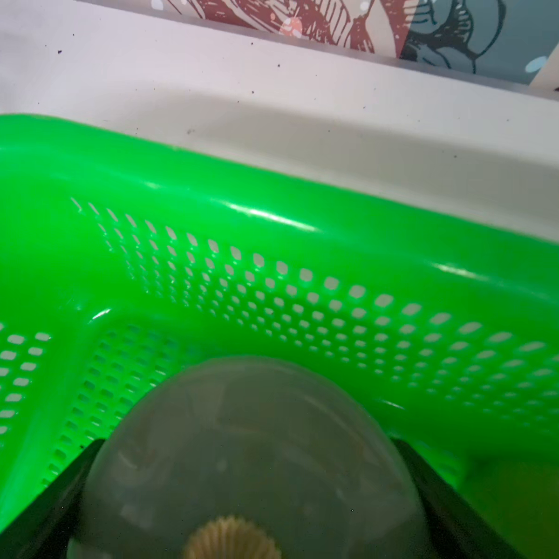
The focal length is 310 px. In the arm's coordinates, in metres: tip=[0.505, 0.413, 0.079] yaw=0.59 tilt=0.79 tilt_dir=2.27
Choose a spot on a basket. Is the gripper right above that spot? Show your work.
Basket: pixel (41, 261)
Spot straight below the gripper: (246, 455)
Gap right in the image ≈ -0.087 m
Gap up in the image ≈ 0.063 m
Image right, in the arm's axes = (cos(yaw), sin(yaw)) = (cos(0.59), sin(0.59)) = (0.831, 0.556)
Image up, in the arm's axes = (-sin(yaw), cos(yaw)) = (-0.556, 0.831)
Move = gap right × image right + gap up × image up = -0.087 × (0.831, 0.556) + 0.063 × (-0.556, 0.831) = (-0.107, 0.004) m
Goal = tip + move = (0.505, 0.413) + (-0.107, 0.004) = (0.398, 0.417) m
Length of the move = √((-0.107)² + 0.004²) = 0.107 m
Lined up (within 0.02 m)? 0.107 ≥ 0.02, so no
